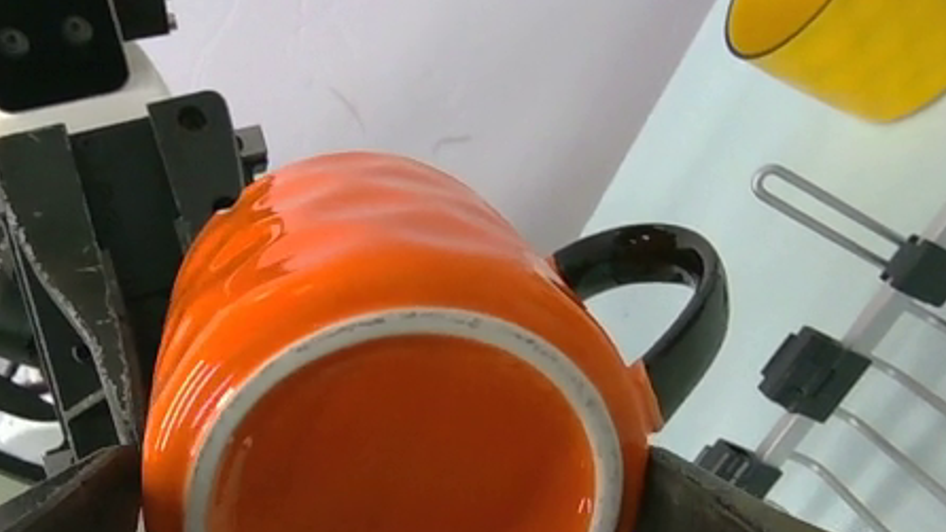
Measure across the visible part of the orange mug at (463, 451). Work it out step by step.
True span ≈ 7.8 cm
Edges: (155, 373), (638, 496)
Span in the image = sqrt((638 - 155)^2 + (496 - 373)^2) = 498 px
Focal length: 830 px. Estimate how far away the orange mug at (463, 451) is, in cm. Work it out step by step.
Distance from the camera = focal length * true span / span in the image = 830 * 7.8 / 498 = 13.0 cm
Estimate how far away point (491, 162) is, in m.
0.740
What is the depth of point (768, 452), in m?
0.323
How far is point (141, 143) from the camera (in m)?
0.237
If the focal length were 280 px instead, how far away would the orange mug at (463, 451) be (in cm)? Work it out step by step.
Distance from the camera = focal length * true span / span in the image = 280 * 7.8 / 498 = 4.4 cm
